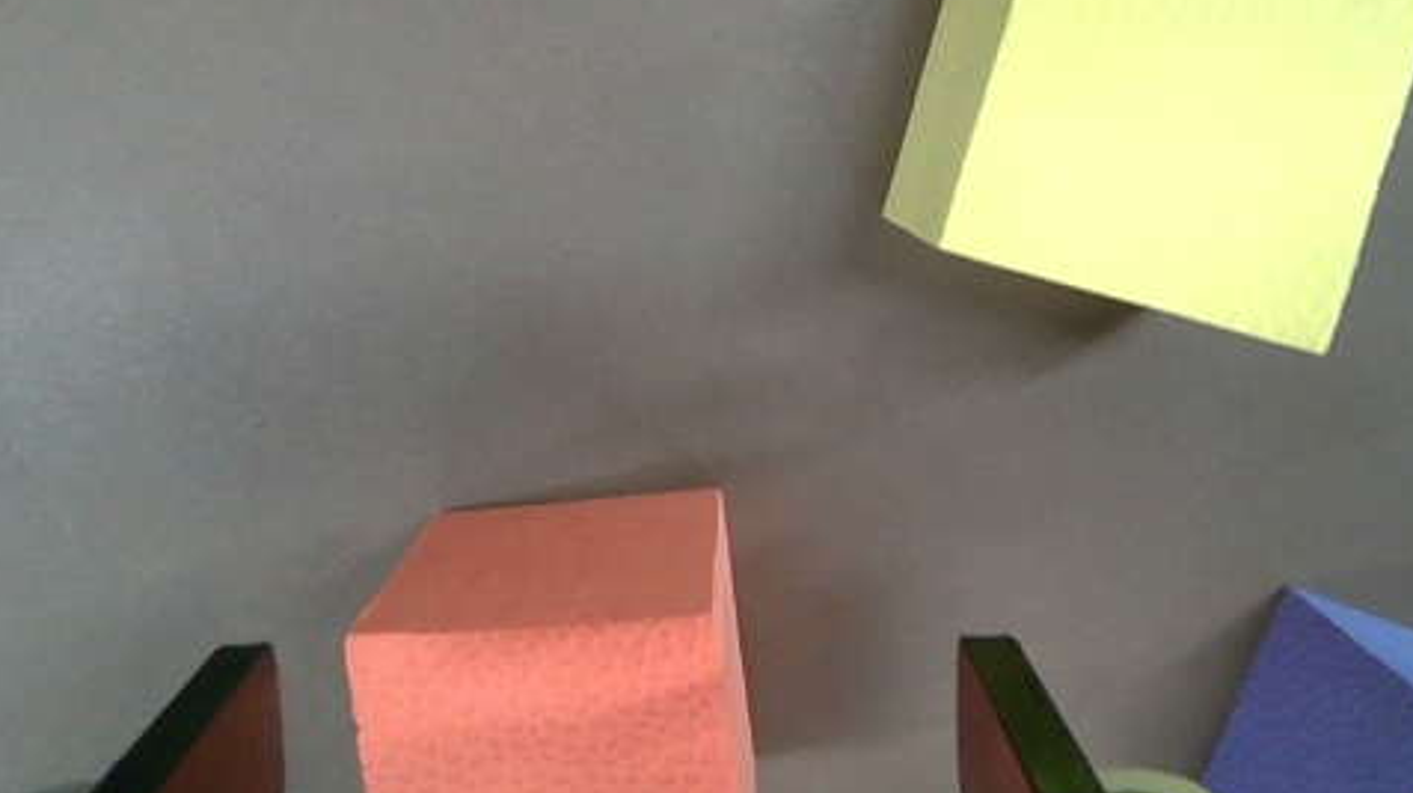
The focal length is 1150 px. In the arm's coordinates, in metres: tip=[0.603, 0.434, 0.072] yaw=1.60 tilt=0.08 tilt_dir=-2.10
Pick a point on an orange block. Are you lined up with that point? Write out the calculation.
Orange block: pixel (556, 729)
Spot straight below the gripper: (633, 613)
Error right in the image ≈ -0.011 m
Error up in the image ≈ -0.017 m
Image right, in the arm's axes = (cos(yaw), sin(yaw)) = (cos(1.60), sin(1.60)) = (-0.029, 1.000)
Image up, in the arm's axes = (-sin(yaw), cos(yaw)) = (-1.000, -0.029)
Move = error right · image right + error up · image up = -0.011 · (-0.029, 1.000) + (-0.017) · (-1.000, -0.029) = (0.017, -0.011) m
Target = tip + move = (0.603, 0.434) + (0.017, -0.011) = (0.620, 0.423) m
Length of the move = √(0.017² + (-0.011)²) = 0.02025 m
Lined up (within 0.02 m)? 0.02025 ≥ 0.02, so no
